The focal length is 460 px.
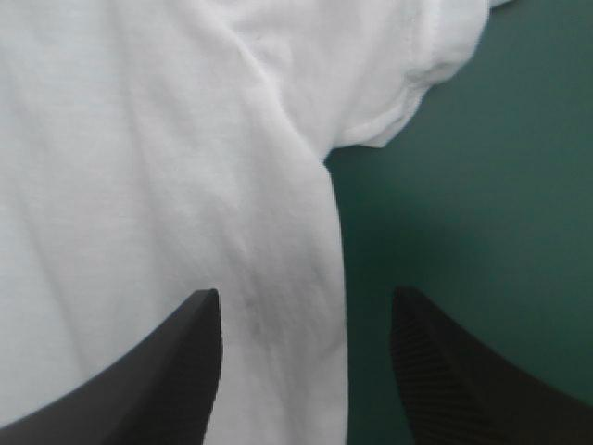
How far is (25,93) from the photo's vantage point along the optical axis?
159 millimetres

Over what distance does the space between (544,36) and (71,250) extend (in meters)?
0.174

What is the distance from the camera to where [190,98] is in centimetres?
14.9

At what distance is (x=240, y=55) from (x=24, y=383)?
0.145 metres

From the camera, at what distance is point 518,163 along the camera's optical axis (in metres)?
0.151

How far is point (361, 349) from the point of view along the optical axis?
163mm

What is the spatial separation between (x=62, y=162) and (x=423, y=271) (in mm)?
130

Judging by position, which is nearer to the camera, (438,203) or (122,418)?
(122,418)

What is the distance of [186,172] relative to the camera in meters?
0.152

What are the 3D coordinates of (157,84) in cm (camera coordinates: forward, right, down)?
(15.0, -4.5, -3.8)

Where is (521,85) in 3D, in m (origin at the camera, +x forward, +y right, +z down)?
(0.148, 0.072, -0.037)

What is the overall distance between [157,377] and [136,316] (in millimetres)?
91

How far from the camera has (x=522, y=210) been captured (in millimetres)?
152

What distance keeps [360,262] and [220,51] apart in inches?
3.30

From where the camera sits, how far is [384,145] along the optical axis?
153 millimetres

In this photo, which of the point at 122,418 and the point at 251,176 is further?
the point at 251,176

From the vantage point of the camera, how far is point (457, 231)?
0.155m

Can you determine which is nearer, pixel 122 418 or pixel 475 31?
pixel 122 418

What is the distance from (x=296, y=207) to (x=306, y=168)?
0.043 ft

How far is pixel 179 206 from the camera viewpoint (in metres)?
0.154

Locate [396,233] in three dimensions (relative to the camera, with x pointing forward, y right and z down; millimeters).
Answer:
(157, 34, 11)
